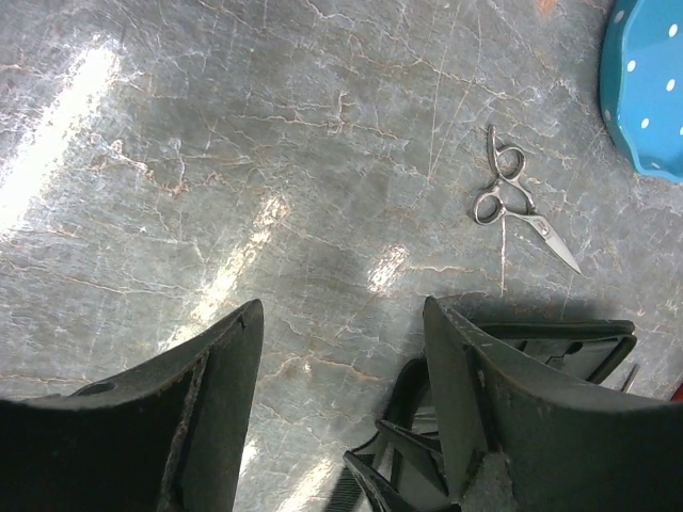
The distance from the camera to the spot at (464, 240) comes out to 11.5 inches.
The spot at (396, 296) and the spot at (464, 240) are 2.4 inches apart.
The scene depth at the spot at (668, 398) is 21.3 inches.
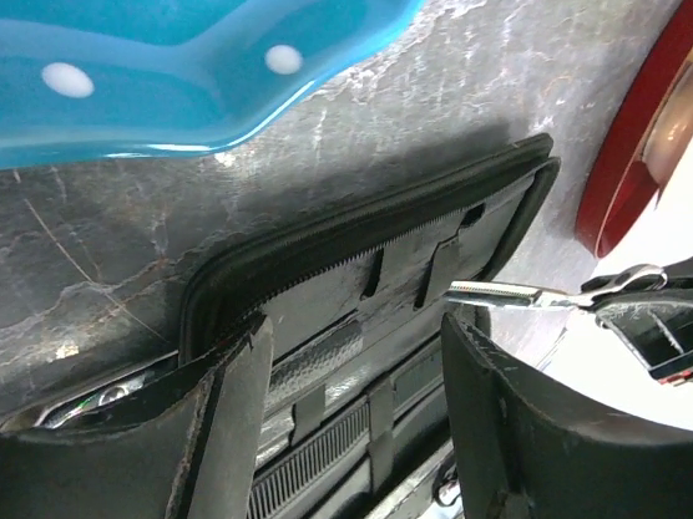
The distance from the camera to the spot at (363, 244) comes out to 6.3 inches.
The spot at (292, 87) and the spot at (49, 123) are 1.7 inches apart.
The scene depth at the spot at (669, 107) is 18.5 inches.
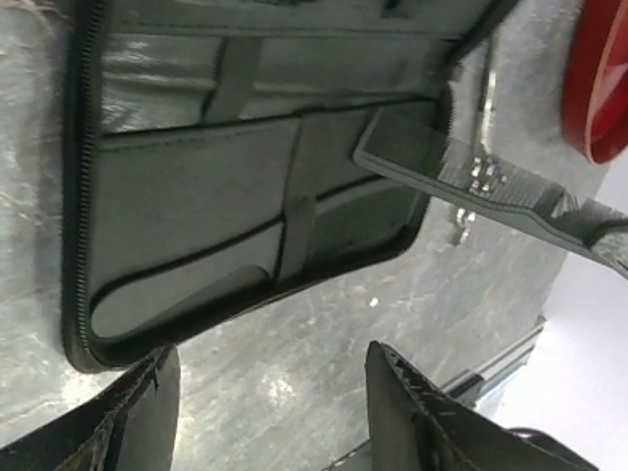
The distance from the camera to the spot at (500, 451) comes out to 3.3 inches.
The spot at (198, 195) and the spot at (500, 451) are 6.3 inches apart.
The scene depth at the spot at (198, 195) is 8.8 inches.
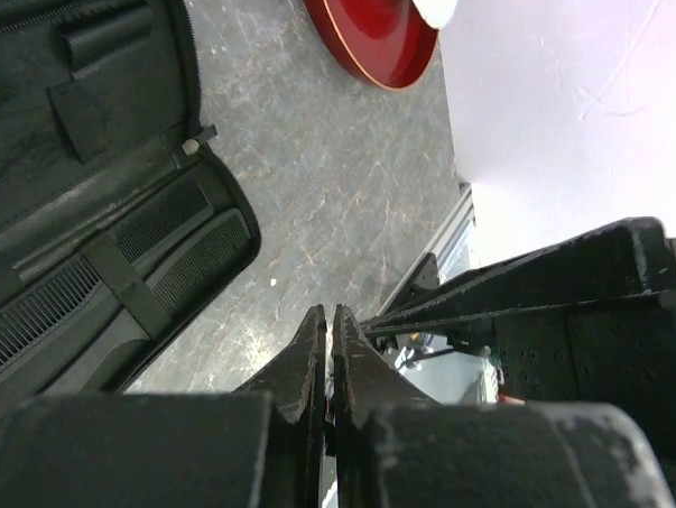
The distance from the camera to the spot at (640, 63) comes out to 23.2 inches.
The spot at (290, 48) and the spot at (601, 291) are 13.7 inches apart.
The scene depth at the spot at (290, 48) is 15.4 inches.
